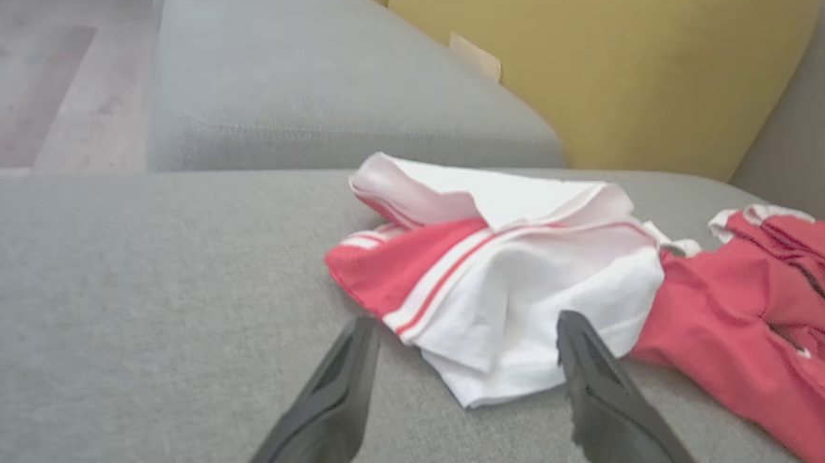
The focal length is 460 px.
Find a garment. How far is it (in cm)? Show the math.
Pixel: (520, 285)
Edges: (327, 267), (650, 309)
Size in the image = sqrt((650 - 327)^2 + (309 - 267)^2) = 326 px
True size: about 15.3 cm
Depth = focal length * true size / size in the image = 460 * 15.3 / 326 = 21.6 cm
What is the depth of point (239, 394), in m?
0.176
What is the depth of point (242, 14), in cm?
76.8
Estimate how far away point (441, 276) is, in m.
0.202
